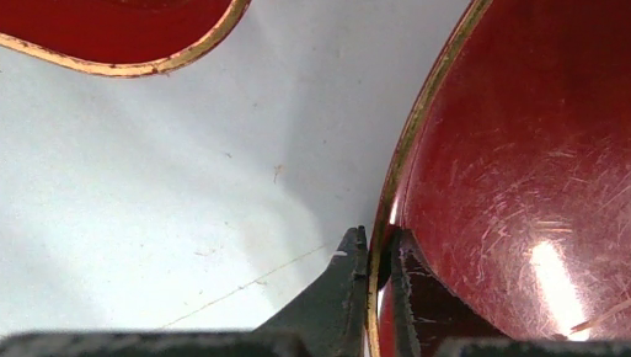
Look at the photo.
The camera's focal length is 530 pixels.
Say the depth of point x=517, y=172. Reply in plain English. The depth of point x=517, y=172 is 0.135 m.
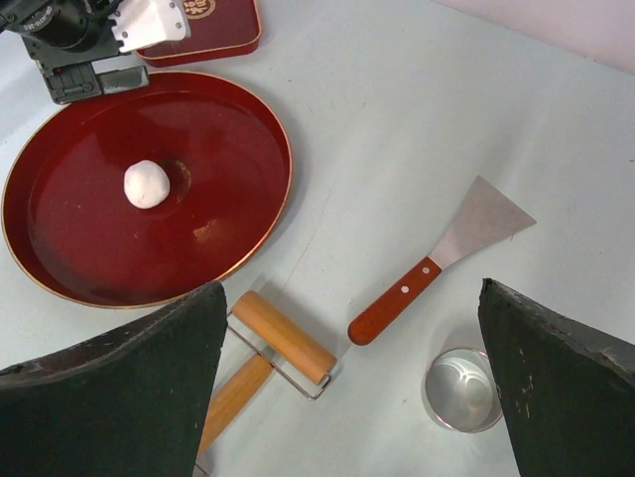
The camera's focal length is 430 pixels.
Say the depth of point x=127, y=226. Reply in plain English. The depth of point x=127, y=226 is 0.470 m.
